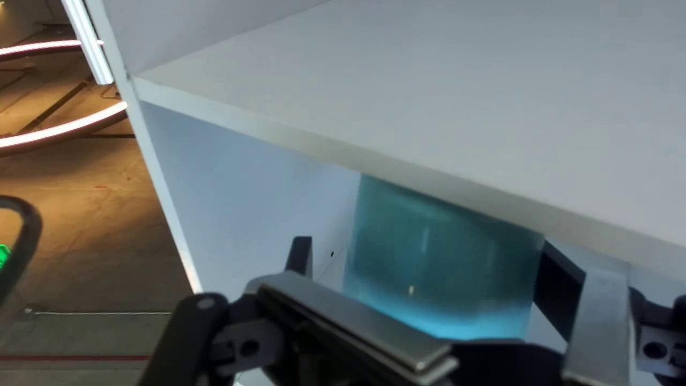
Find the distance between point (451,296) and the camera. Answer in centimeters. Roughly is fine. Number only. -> 12
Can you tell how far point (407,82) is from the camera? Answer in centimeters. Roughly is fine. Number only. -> 14
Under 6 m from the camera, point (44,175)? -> Yes.
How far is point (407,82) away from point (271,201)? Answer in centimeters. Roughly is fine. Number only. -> 13
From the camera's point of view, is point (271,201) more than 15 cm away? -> Yes.
